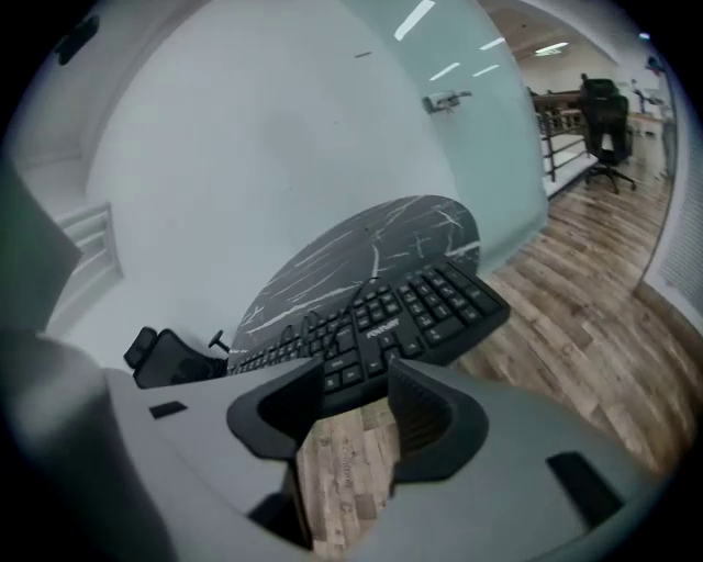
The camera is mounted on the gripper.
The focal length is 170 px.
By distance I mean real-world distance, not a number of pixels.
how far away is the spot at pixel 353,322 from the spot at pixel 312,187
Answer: 0.740 metres
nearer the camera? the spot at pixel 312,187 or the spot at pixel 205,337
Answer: the spot at pixel 312,187
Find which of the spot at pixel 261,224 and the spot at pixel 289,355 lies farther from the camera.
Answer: the spot at pixel 261,224
